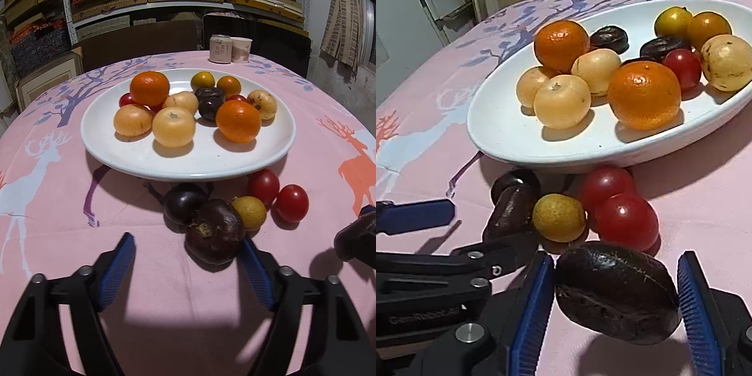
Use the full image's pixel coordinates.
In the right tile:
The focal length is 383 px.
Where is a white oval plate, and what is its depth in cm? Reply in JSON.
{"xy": [516, 139], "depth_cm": 29.3}
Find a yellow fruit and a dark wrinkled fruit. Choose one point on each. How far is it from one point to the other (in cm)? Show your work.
Yellow fruit: at (558, 217), depth ≈ 19.5 cm
Dark wrinkled fruit: at (617, 294), depth ≈ 11.0 cm
Difference across the image ≈ 3.3 cm
Depth difference = 19.5 − 11.0 = 8.5 cm
Distance = √(difference across the image² + depth difference²) = √(3.3² + 8.5²) = 9.1 cm
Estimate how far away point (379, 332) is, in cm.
10.5
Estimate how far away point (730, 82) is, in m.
0.238
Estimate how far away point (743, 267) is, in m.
0.163
